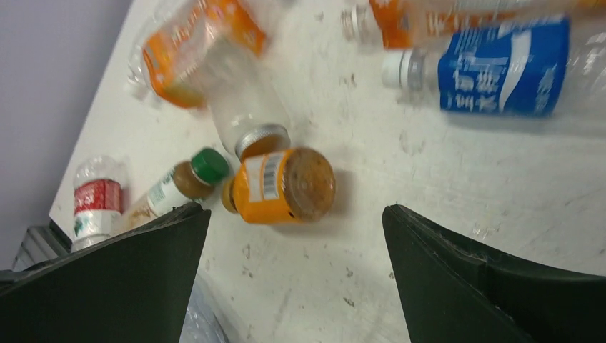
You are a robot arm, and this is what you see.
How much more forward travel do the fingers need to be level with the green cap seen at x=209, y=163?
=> Around 137 mm forward.
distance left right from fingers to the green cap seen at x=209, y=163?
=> For the green cap seen at x=209, y=163: 95 mm left.
